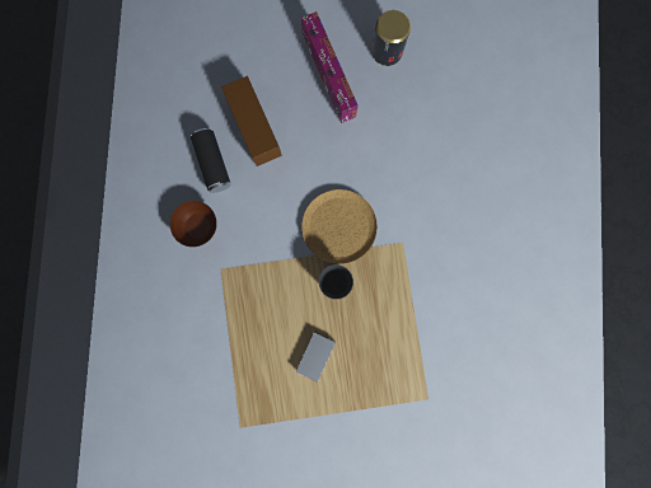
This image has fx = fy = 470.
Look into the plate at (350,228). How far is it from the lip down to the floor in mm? 13
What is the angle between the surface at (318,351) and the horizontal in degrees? 0
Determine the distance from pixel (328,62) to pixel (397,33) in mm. 155
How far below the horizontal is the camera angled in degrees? 84
